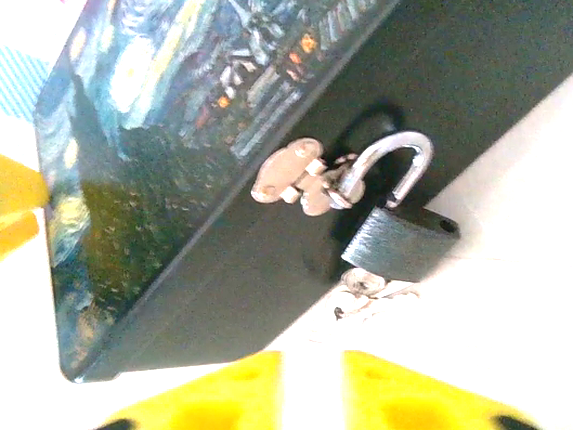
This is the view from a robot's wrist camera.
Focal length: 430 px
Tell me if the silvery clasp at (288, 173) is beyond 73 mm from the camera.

Yes

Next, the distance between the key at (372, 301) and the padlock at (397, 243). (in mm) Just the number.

44

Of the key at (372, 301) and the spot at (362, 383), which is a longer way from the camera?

key at (372, 301)

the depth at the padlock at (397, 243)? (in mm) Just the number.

137

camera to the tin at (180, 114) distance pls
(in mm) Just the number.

137

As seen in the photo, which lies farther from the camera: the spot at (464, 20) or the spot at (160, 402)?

spot at (464, 20)

